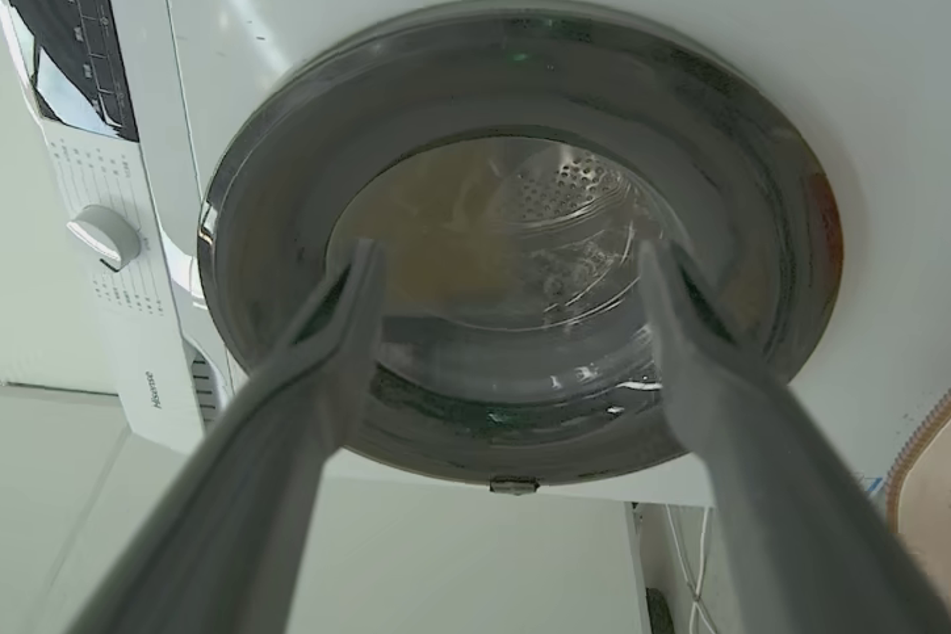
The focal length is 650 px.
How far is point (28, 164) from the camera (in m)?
1.105
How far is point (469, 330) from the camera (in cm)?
63.7
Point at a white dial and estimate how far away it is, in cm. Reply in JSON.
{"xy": [101, 226], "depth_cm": 51.0}
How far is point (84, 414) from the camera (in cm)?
139.9
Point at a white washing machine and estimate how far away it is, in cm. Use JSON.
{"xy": [510, 42], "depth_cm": 37.4}
